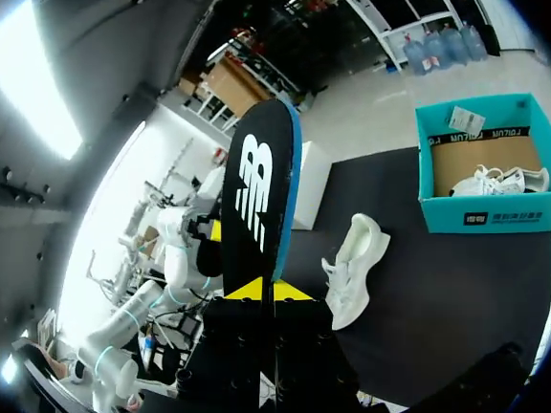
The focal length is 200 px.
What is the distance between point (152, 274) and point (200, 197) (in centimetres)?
301.8

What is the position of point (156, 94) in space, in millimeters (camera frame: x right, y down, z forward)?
(-3113, -2974, 4062)

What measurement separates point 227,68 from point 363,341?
369.1cm

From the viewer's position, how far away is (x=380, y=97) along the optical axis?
1969 mm

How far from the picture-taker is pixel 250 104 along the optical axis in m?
3.263

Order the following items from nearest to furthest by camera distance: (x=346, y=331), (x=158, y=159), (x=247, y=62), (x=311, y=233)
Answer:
1. (x=346, y=331)
2. (x=311, y=233)
3. (x=247, y=62)
4. (x=158, y=159)

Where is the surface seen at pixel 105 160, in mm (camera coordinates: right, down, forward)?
(-3981, -1099, 3435)

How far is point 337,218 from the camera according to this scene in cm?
64.8

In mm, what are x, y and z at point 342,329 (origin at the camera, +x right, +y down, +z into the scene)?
(174, 313, 429)

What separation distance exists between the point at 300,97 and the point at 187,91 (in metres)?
2.996

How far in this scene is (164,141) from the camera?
4.397 meters

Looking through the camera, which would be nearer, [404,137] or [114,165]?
[404,137]

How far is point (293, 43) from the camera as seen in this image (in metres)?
3.637

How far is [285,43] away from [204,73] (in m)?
2.041

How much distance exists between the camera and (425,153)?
377 mm

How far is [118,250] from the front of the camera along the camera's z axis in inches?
142.52

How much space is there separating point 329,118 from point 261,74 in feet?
4.821

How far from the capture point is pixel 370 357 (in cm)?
33.2

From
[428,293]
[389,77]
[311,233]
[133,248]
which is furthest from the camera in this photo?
[389,77]

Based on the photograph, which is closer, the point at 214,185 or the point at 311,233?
the point at 311,233

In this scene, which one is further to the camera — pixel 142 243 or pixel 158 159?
pixel 158 159

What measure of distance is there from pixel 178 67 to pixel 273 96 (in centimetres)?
260.1

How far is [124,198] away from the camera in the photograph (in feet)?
12.503
